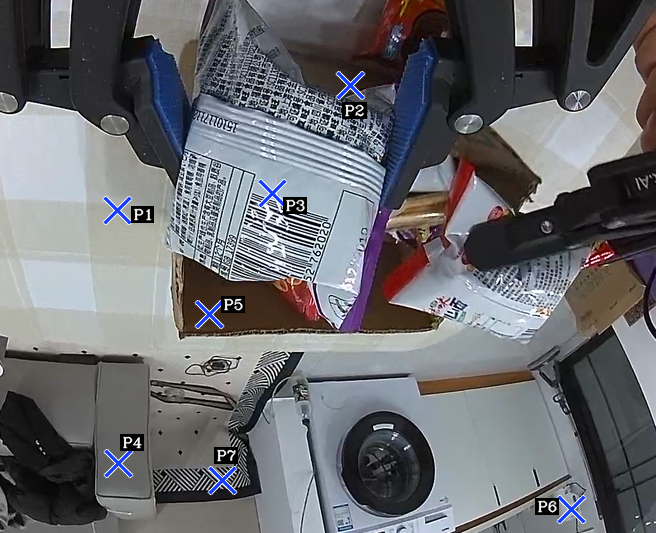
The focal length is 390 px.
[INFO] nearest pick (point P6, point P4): Point P4
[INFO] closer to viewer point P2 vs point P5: Point P2
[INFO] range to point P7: 1.966 metres
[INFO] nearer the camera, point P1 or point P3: Point P3
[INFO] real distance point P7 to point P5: 2.150 metres
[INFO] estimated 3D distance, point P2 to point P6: 3.233 metres
